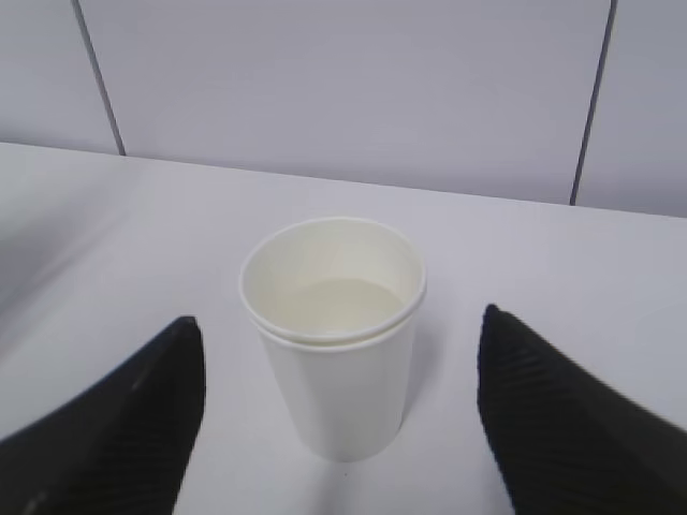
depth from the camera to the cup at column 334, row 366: 7.5 inches.
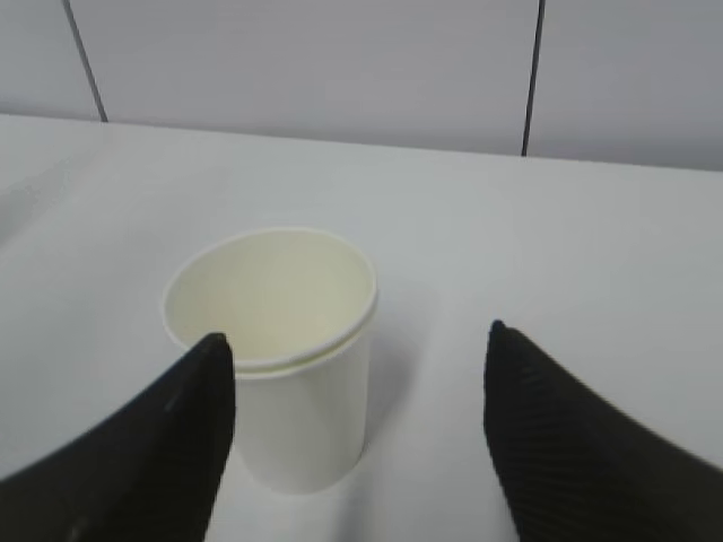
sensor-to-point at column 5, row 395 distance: 10.7 inches.
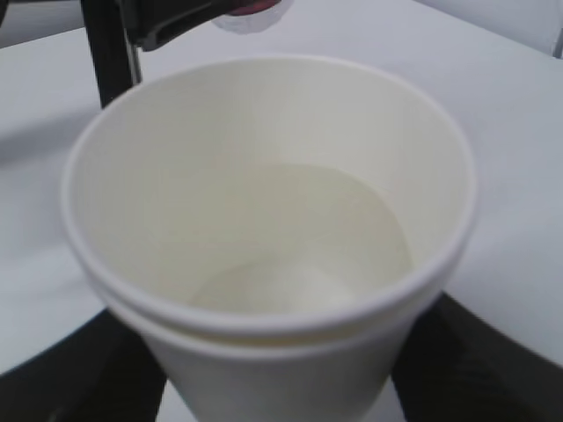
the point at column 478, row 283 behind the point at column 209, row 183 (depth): 3.8 inches.
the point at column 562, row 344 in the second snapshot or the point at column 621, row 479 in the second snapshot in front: The point at column 621, row 479 in the second snapshot.
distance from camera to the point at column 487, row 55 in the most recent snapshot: 15.7 inches.
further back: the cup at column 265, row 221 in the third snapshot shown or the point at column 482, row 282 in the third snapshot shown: The point at column 482, row 282 in the third snapshot shown.
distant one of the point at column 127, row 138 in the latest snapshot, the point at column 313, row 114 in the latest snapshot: The point at column 313, row 114 in the latest snapshot.
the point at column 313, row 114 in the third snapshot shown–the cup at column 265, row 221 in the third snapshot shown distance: 1.5 inches.
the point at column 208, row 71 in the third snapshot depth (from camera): 4.2 inches.
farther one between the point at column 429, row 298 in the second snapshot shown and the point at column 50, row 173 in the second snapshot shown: The point at column 50, row 173 in the second snapshot shown.
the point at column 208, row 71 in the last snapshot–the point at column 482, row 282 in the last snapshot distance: 7.1 inches.
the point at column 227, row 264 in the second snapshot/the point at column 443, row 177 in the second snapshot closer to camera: The point at column 227, row 264 in the second snapshot.
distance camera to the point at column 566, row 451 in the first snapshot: 3.2 inches.
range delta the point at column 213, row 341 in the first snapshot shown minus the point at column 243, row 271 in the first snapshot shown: 3.6 inches.
